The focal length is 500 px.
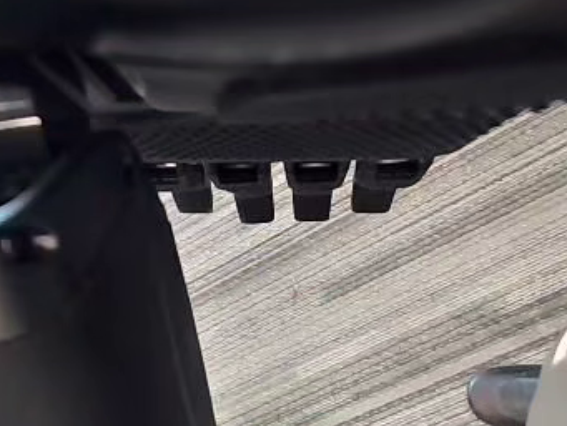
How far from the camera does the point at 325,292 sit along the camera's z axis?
63.1 centimetres

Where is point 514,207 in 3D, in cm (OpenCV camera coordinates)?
(26.3, -0.4, 59.4)

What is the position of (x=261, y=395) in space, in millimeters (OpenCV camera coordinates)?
(-27, 232, 616)

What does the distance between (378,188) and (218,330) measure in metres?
0.570

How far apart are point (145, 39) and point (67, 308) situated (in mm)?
25

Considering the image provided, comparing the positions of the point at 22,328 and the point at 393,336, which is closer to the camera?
the point at 22,328

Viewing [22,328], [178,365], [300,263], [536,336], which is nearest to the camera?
[22,328]

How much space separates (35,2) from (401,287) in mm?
597

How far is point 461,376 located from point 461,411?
0.039 meters

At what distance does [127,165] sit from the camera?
60 millimetres

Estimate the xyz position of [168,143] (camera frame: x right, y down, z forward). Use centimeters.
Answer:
(-1.5, -0.9, 6.8)

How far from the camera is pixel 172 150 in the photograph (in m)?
0.071

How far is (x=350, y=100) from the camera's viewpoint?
5.6cm

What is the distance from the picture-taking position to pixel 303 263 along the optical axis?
0.650 metres

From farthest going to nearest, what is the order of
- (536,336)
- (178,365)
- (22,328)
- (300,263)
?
(300,263), (536,336), (178,365), (22,328)

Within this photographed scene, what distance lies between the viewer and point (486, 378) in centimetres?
54.6

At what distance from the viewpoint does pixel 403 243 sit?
2.032 feet

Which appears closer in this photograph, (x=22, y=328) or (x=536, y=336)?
(x=22, y=328)

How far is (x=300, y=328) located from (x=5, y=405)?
60.2cm

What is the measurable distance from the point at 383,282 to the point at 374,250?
0.134 feet

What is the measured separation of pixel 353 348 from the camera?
1.975ft

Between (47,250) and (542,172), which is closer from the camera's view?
(47,250)

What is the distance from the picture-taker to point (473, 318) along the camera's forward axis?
573 millimetres
